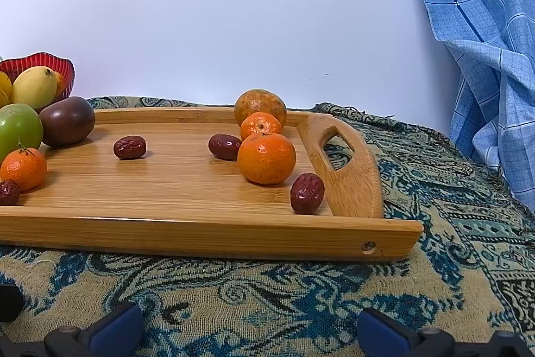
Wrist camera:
Horizontally speaking, does the wooden tray at [176, 200] need to move left or right to be in the middle of the image?
Answer:
Right
Which horizontal direction does the red bowl at [68, 72] take toward the wooden tray at [176, 200] in this image, right or left?
Answer:
Right
Is the tangerine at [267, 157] less than 7.4 centimeters wide?
Answer:
Yes
To get the tangerine over to the red bowl at [68, 72], would it have to go right or left in the image?
Answer:
Left
Is the tangerine down or up from the red bowl at [68, 72], going by the image?
Answer:
Down
Destination is the wooden tray at [176, 200]. Moving the red bowl at [68, 72] there: closer to the camera or farther from the camera?
Answer:
Closer
